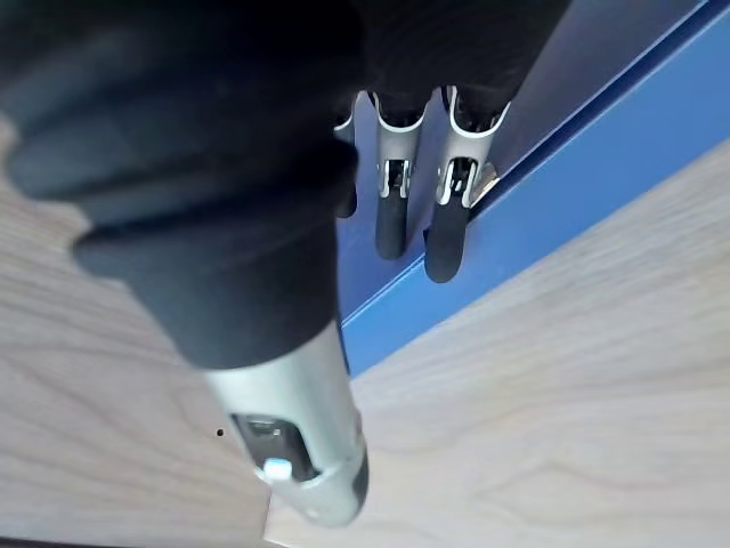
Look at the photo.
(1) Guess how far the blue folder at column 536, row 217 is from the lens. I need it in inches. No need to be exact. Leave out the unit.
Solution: 5
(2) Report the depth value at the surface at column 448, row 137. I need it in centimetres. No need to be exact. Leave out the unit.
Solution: 11
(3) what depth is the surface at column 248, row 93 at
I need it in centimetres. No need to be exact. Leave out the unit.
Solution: 4
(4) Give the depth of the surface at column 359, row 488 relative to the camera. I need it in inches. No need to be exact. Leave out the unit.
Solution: 3
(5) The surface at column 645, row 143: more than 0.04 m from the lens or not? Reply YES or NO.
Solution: YES
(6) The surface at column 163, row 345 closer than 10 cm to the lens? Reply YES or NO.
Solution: NO
